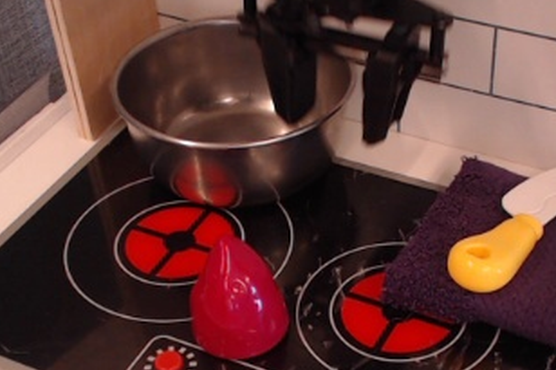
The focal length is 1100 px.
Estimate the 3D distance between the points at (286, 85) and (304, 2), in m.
0.04
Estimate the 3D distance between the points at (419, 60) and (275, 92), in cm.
7.5
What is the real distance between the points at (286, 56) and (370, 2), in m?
0.05
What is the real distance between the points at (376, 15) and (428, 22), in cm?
2.3
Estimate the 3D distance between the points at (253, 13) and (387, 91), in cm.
7.5
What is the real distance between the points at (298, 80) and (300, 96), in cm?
1.0
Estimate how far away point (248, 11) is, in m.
0.51
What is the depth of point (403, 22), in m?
0.47
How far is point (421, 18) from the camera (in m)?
0.47
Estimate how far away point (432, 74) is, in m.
0.48
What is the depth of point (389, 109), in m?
0.49
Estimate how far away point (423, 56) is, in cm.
48.3
